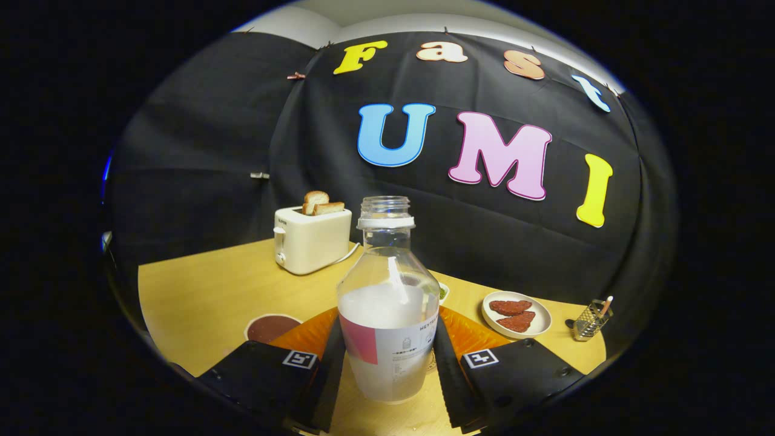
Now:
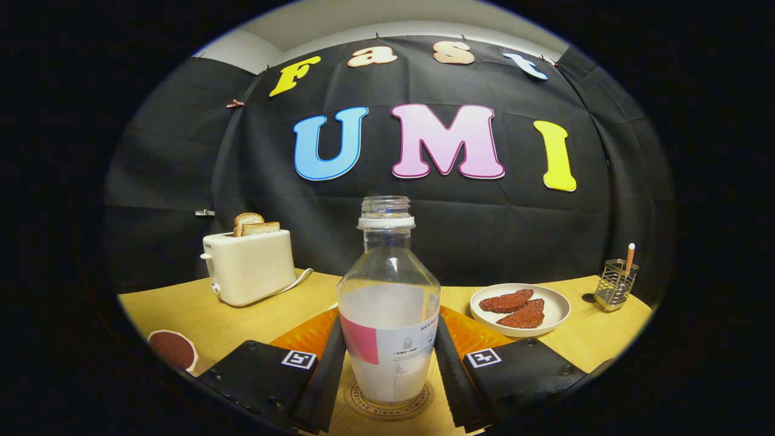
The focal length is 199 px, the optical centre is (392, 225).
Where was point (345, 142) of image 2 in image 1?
[409, 135]
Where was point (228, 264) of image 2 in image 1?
[298, 239]
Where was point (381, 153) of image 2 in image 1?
[441, 153]
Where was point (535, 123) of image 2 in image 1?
[586, 156]
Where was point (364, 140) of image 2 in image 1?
[428, 138]
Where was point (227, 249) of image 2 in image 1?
[301, 227]
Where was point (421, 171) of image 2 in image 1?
[473, 178]
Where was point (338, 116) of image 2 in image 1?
[405, 109]
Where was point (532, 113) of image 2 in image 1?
[587, 145]
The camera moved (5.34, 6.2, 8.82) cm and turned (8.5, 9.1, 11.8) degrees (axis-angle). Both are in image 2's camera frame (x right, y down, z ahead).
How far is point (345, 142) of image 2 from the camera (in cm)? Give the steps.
In image 1: (409, 135)
Lens distortion: too large to triangulate
Estimated depth ≈ 61.7 cm
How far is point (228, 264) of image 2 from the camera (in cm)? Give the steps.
In image 1: (298, 239)
Lens distortion: too large to triangulate
Estimated depth ≈ 28.4 cm
